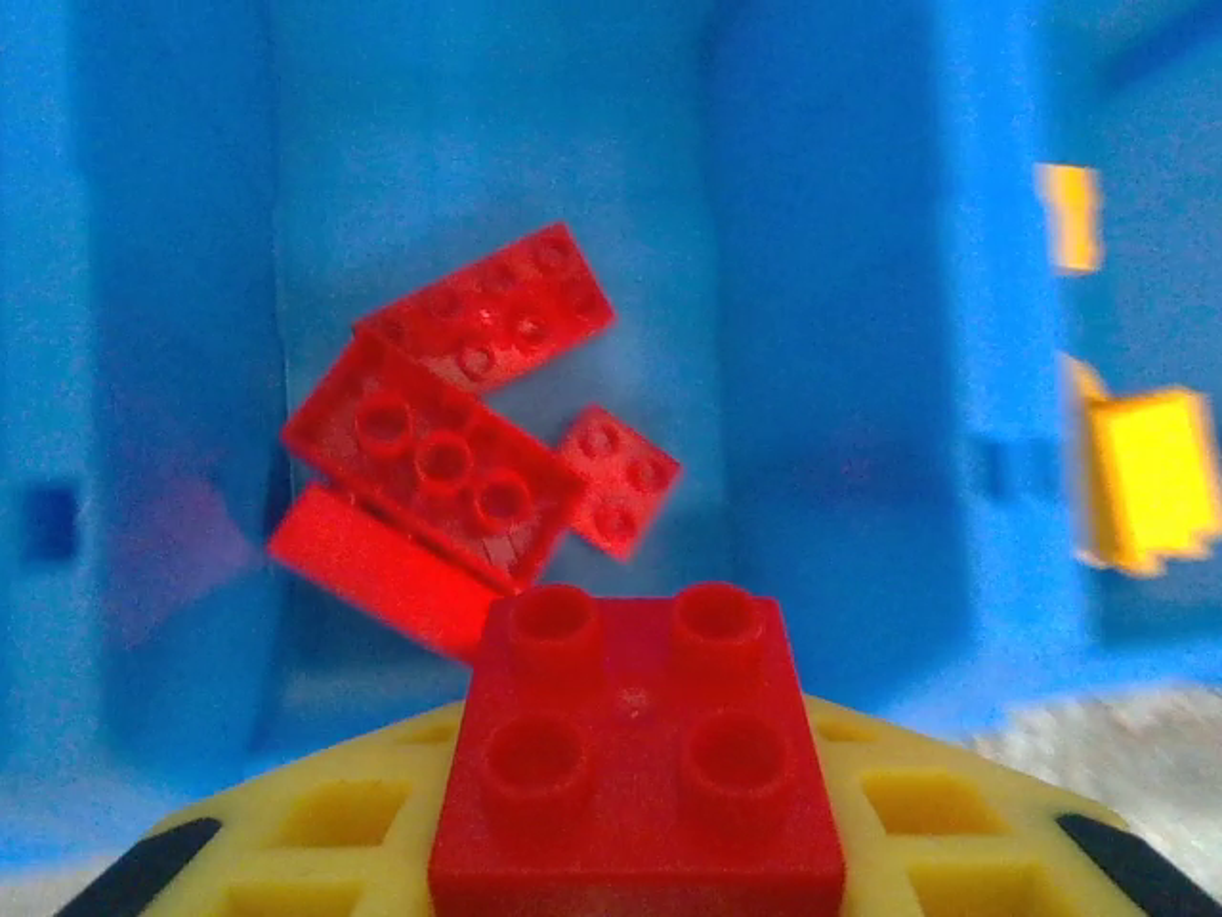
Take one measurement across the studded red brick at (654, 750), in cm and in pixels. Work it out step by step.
True size ≈ 3.3 cm
Edges: (457, 750), (816, 750)
Size in pixels = 816 - 457 = 359 px
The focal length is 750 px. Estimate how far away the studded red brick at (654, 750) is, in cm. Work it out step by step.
Distance = focal length * true size / size in pixels = 750 * 3.3 / 359 = 6.9 cm
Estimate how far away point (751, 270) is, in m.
0.208
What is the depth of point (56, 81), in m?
0.098
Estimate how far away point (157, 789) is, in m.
0.113
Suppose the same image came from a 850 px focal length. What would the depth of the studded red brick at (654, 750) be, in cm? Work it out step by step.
Distance = focal length * true size / size in pixels = 850 * 3.3 / 359 = 7.8 cm
